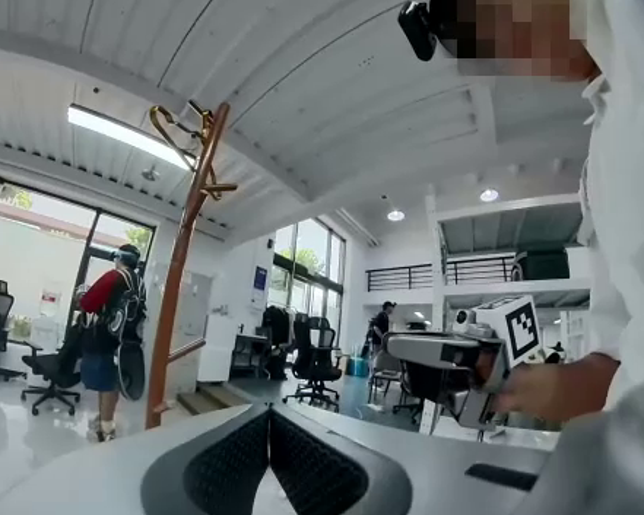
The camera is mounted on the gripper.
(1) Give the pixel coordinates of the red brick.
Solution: Not in the image
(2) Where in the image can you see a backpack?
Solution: [110, 340]
